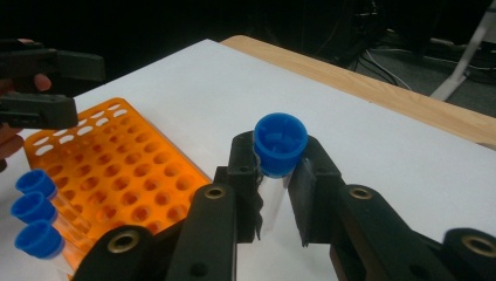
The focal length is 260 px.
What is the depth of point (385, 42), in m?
1.85
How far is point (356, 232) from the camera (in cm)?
5.5
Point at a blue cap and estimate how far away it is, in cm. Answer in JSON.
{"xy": [39, 240], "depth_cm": 13.1}
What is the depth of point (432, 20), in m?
1.31
